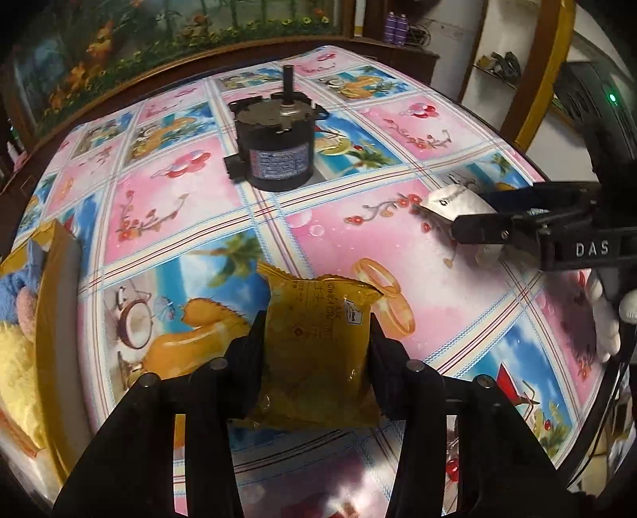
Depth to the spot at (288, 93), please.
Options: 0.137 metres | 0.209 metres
0.137 metres
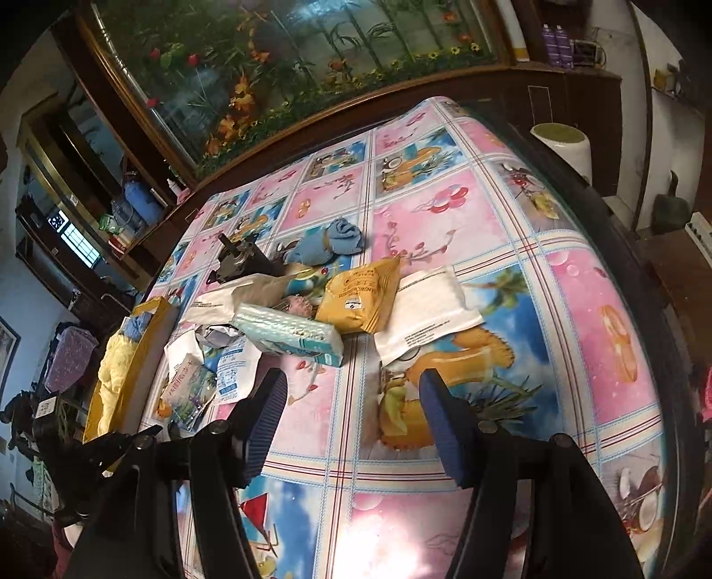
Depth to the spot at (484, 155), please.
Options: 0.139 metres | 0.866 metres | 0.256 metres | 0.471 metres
0.256 metres
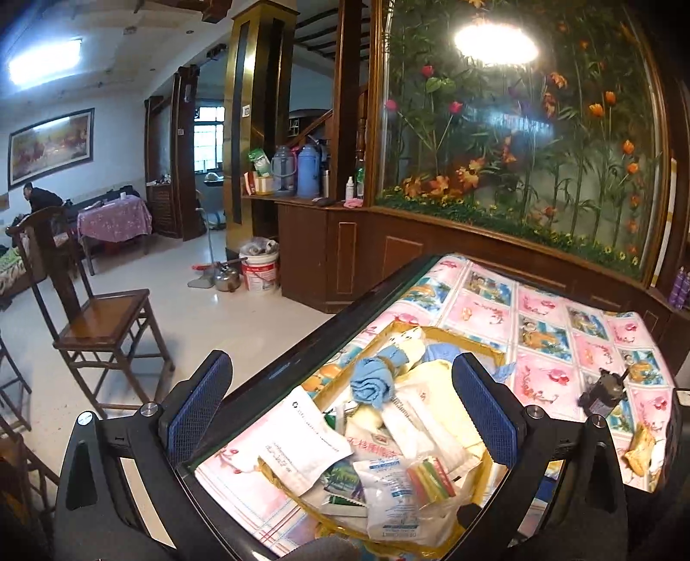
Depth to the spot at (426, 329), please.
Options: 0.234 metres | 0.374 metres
0.374 metres
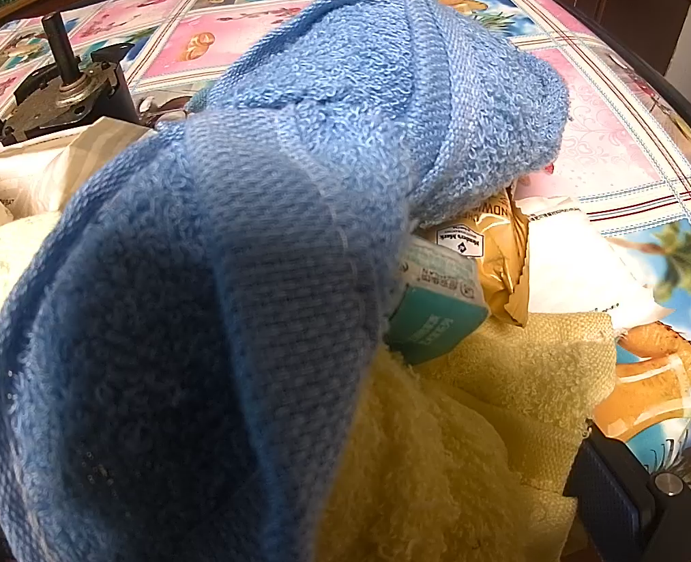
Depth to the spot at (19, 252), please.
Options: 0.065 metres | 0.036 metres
0.065 metres
